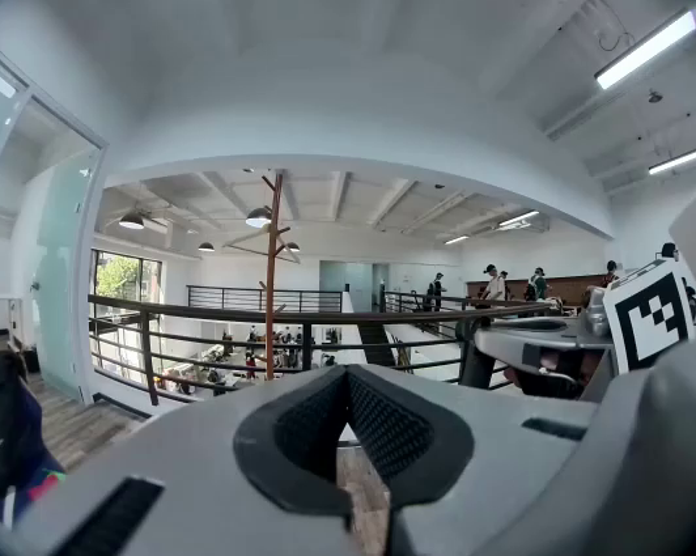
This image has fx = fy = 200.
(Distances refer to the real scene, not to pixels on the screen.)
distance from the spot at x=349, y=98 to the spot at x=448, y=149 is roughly 1026 mm
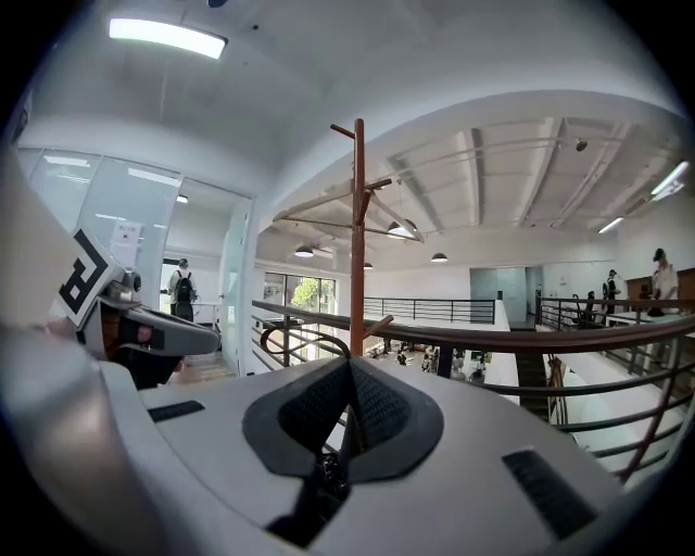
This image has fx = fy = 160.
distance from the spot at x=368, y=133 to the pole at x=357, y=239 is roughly 1121 mm
